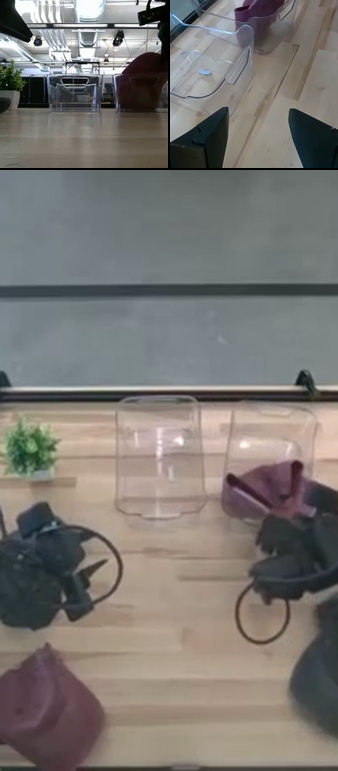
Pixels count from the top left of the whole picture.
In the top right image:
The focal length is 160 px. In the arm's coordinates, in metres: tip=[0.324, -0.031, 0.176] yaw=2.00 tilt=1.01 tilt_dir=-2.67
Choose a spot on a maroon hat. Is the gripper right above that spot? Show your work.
Maroon hat: pixel (257, 9)
Going straight down, the gripper lands at: (260, 166)
Gap right in the image ≈ 0.008 m
Gap up in the image ≈ 0.269 m
Image right, in the arm's axes = (cos(yaw), sin(yaw)) = (cos(2.00), sin(2.00)) = (-0.416, 0.909)
Image up, in the arm's axes = (-sin(yaw), cos(yaw)) = (-0.909, -0.416)
Move = gap right × image right + gap up × image up = 0.008 × (-0.416, 0.909) + 0.269 × (-0.909, -0.416) = (-0.248, -0.105) m
New position = tip + move = (0.324, -0.031) + (-0.248, -0.105) = (0.076, -0.136) m
Distance to move = √((-0.248)² + (-0.105)²) = 0.269 m
Lined up (within 0.02 m)? 0.269 ≥ 0.02, so no
